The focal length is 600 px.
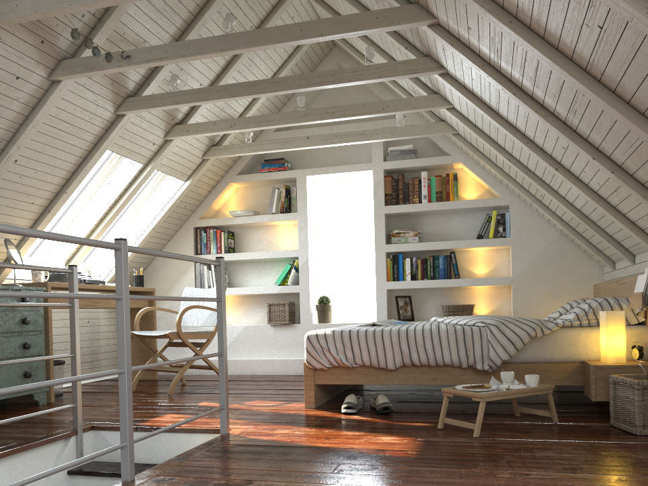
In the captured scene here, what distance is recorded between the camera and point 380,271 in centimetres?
517

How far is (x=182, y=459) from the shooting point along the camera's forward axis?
2.23 m

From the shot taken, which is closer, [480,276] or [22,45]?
[22,45]

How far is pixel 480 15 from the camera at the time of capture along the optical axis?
2.44 meters

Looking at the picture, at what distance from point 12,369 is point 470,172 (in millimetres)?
3768

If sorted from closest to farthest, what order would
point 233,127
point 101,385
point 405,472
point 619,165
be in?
point 405,472, point 619,165, point 233,127, point 101,385

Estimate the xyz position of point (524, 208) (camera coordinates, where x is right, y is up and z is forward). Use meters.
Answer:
(1.63, 0.28, 4.91)

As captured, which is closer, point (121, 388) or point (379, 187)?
point (121, 388)

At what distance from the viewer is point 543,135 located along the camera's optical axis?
10.1 feet

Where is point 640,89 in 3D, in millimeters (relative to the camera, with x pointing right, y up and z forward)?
(996, 477, 1938)

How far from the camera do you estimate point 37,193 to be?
13.0ft

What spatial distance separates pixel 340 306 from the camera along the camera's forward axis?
18.4 feet

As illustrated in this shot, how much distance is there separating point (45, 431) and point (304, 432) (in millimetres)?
1314

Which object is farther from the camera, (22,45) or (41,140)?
(41,140)

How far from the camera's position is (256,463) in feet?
6.98

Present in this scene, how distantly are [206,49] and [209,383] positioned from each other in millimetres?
2628

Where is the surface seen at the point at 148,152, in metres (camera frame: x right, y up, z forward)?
(-1.30, 0.66, 4.55)

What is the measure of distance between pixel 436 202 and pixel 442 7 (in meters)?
2.55

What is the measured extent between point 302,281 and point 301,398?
68.5 inches

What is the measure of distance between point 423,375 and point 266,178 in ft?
9.44

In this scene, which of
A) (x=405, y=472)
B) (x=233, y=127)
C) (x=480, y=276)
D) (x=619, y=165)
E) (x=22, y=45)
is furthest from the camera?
(x=480, y=276)

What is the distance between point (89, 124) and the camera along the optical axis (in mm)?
3898

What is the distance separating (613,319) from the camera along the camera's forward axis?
2.82m
